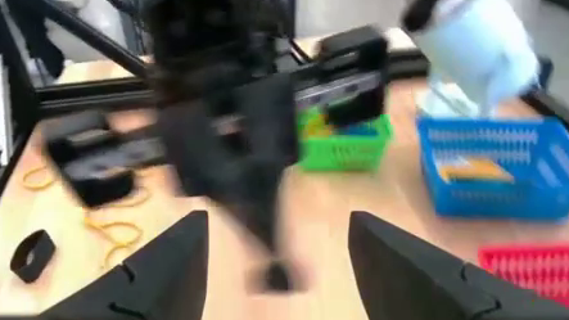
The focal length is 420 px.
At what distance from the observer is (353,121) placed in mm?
257

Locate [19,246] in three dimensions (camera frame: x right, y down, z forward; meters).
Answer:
(-0.263, 0.086, 0.391)

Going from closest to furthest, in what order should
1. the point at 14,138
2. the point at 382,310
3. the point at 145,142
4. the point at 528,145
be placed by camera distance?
the point at 382,310 → the point at 145,142 → the point at 528,145 → the point at 14,138

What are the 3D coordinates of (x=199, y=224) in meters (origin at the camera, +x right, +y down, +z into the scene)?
(-0.019, 0.015, 0.094)

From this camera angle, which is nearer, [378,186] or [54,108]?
[378,186]

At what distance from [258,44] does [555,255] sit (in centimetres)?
30.2

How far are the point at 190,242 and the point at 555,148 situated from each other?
507mm

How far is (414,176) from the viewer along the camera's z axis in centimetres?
50.3

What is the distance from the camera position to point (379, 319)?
0.091 meters

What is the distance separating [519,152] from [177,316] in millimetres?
526

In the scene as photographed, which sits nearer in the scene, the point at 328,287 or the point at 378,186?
the point at 328,287

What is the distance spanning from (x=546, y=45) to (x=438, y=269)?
316.7 cm

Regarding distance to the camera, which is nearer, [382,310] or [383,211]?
[382,310]

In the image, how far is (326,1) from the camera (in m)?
3.108

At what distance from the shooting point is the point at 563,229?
44.2 centimetres

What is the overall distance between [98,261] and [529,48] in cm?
55.1

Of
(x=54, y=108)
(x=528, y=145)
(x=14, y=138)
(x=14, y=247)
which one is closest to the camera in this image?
(x=14, y=247)

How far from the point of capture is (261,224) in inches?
6.68

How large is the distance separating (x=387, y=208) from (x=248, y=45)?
302 mm

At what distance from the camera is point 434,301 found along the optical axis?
0.071m

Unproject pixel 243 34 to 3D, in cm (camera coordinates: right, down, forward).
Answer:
(-2.1, -6.3, 20.7)

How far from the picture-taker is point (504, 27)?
49.4 cm

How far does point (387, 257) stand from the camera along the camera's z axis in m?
0.087
